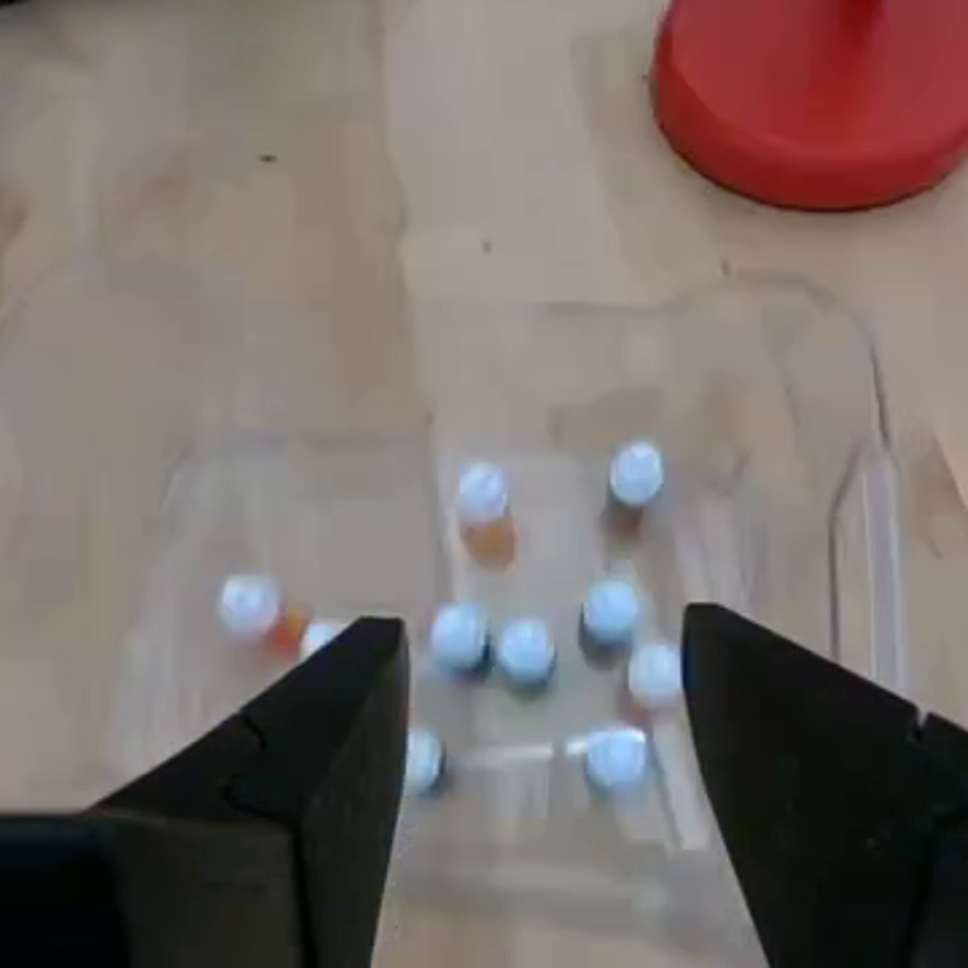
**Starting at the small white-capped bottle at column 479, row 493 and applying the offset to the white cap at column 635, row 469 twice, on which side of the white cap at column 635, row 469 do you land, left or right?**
right

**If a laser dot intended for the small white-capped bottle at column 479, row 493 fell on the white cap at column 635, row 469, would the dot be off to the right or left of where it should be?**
right

